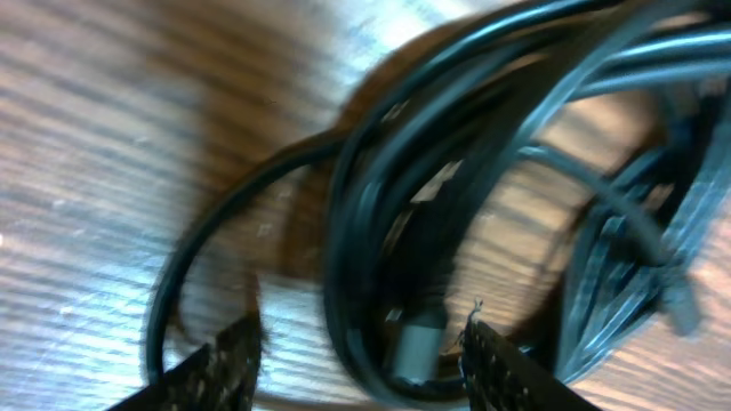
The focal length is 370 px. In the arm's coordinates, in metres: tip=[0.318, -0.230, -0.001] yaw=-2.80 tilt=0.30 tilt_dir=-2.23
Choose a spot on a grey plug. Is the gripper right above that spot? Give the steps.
Grey plug: pixel (412, 341)
Where the gripper would land: (363, 337)
Gap right in the image ≈ 0.010 m
Gap up in the image ≈ 0.003 m
Image right, in the arm's axes = (cos(yaw), sin(yaw)) = (cos(-2.80), sin(-2.80)) = (-0.942, -0.335)
Image up, in the arm's axes = (-sin(yaw), cos(yaw)) = (0.335, -0.942)
Move = gap right × image right + gap up × image up = 0.010 × (-0.942, -0.335) + 0.003 × (0.335, -0.942) = (-0.008, -0.006) m
Target = tip + move = (0.318, -0.230) + (-0.008, -0.006) = (0.310, -0.236) m
Distance to move = √((-0.008)² + (-0.006)²) = 0.010 m
Lined up (within 0.02 m)? 0.010 < 0.02, so yes
